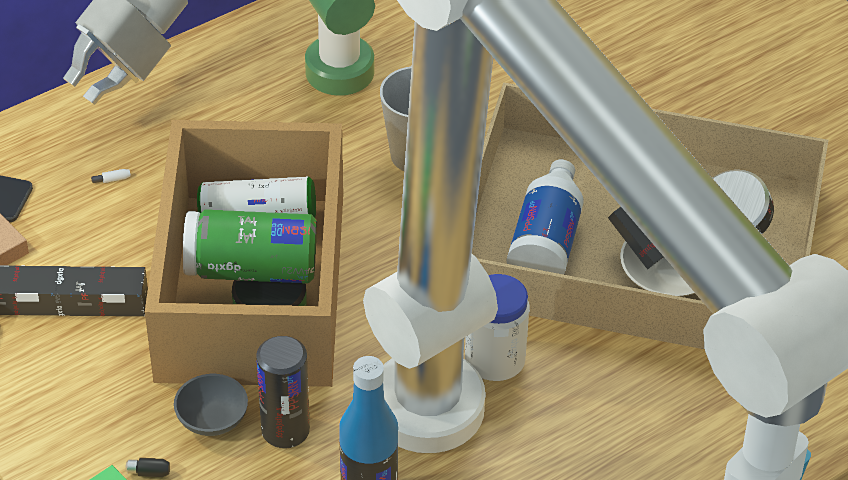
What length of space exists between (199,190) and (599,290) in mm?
481

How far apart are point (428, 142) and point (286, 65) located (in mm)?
781

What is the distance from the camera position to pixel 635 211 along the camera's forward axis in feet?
5.71

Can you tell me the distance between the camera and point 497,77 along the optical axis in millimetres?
2707

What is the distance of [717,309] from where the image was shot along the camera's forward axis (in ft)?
5.63

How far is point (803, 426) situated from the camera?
232.5 centimetres

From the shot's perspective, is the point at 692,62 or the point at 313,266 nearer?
the point at 313,266

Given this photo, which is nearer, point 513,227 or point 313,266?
point 313,266

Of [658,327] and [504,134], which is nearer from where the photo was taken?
[658,327]

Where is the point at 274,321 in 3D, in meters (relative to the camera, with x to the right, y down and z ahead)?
(-0.161, 0.088, 2.273)

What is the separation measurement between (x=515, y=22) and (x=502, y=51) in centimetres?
2.8

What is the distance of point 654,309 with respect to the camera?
2371 millimetres

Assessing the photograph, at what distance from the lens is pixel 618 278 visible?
2.47 m

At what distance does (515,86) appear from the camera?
8.483ft

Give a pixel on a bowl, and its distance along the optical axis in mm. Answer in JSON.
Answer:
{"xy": [210, 404], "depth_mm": 2328}

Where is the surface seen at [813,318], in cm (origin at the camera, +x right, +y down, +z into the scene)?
(31.0, 6.2, 167.3)

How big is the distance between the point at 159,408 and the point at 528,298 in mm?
437

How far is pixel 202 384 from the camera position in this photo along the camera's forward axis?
2329mm
